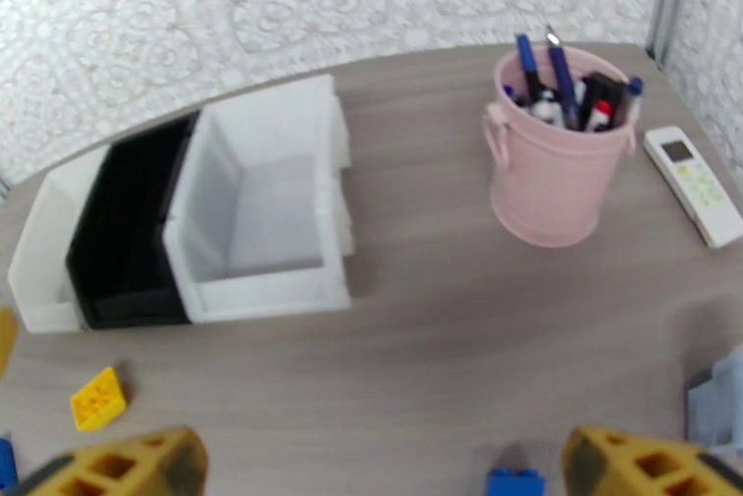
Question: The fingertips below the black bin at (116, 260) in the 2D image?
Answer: Yes.

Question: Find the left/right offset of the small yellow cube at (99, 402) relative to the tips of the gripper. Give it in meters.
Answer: Best guess: 0.240 m to the left.

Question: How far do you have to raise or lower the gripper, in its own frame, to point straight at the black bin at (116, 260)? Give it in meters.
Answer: The gripper should go 0.066 m down.

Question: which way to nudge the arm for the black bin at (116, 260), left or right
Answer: The answer is left.

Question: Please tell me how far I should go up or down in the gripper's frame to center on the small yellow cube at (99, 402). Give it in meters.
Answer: The gripper should go 0.139 m down.

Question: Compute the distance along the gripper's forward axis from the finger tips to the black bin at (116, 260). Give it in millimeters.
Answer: Approx. 222 mm.

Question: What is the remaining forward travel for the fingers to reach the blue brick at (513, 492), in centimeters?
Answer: Something like 4.6 cm.

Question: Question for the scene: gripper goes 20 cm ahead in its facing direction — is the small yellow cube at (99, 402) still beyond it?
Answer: No

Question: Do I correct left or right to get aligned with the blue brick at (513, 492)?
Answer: Right, judging by the image.

